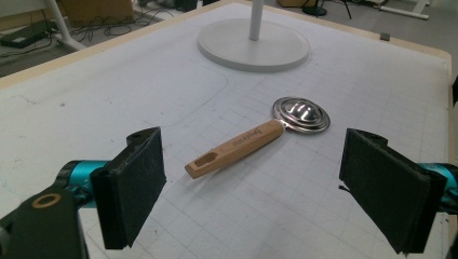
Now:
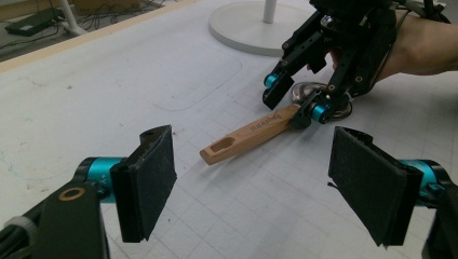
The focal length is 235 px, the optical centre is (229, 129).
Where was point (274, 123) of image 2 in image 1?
[255, 138]
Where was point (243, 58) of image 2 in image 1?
[229, 75]
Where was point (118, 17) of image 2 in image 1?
[111, 29]
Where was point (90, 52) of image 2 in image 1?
[83, 69]
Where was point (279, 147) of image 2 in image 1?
[260, 160]
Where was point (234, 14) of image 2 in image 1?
[222, 32]
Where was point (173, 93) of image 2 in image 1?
[162, 109]
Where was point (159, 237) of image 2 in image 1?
[146, 248]
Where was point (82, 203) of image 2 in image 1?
on the gripper
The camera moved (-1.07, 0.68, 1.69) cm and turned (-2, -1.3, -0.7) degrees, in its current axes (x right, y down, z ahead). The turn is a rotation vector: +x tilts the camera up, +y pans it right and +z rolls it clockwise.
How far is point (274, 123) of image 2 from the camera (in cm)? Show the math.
In image 1: (255, 138)
Lens distortion: small
With the camera's turn undone = (255, 138) rotated by (2, 1.3, 0.7) degrees = (260, 130)
Disparity in x = 260 - 274 = -14 px
Pixels from centre = 260 - 229 = 31 px
Depth = (focal length · move right - pixels from centre · move ahead) / disparity = (235 · (-1.07) - 31 · 1.69) / (-14) = (-251.45 - 52.39) / (-14) = -303.84 / (-14) = 21.7 cm
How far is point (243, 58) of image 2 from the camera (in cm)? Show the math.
In image 1: (229, 75)
Lens distortion: small
With the camera's turn undone = (229, 75) rotated by (2, 1.3, 0.7) degrees = (235, 66)
Disparity in x = 235 - 243 = -8 px, too small to triangulate
Estimated depth ≈ 34.4 cm
